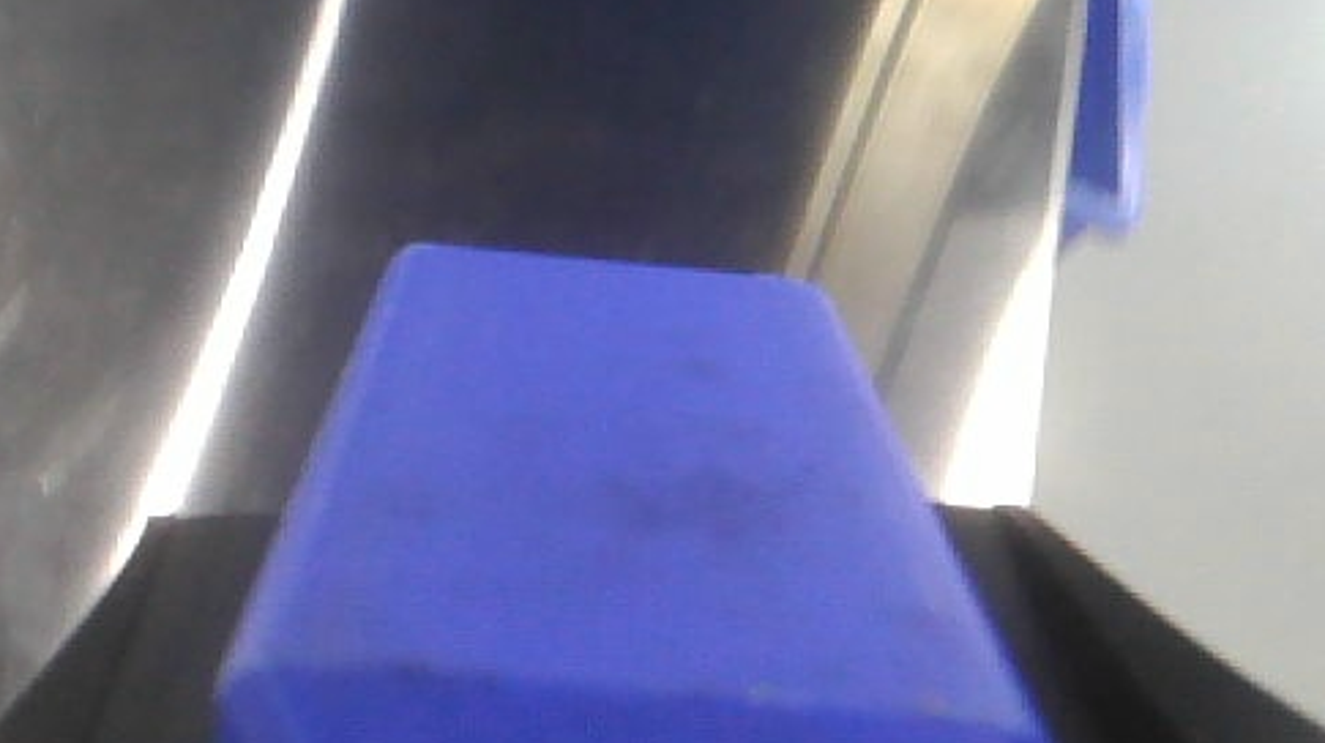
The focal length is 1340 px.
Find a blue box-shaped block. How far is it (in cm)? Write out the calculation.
Location: (613, 605)
Opposite edges: (255, 591), (968, 591)
Span in pixels = 968 - 255 = 713 px
Physical span: about 4.0 cm
Depth = focal length * physical span / span in pixels = 1340 * 4.0 / 713 = 7.5 cm
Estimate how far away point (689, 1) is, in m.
0.398
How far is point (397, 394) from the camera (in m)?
0.094
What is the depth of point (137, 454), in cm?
27.9
